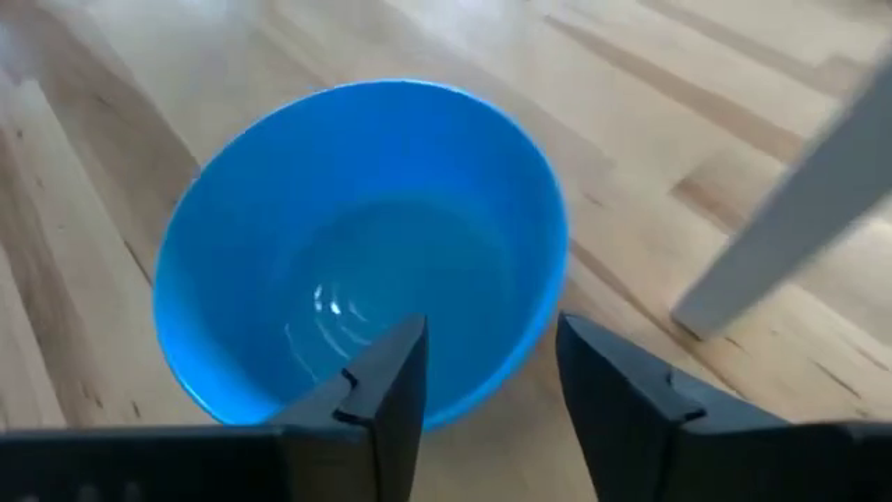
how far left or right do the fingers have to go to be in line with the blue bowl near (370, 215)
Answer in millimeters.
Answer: left 44 millimeters
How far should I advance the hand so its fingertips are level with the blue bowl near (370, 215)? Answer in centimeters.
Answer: roughly 7.8 centimeters
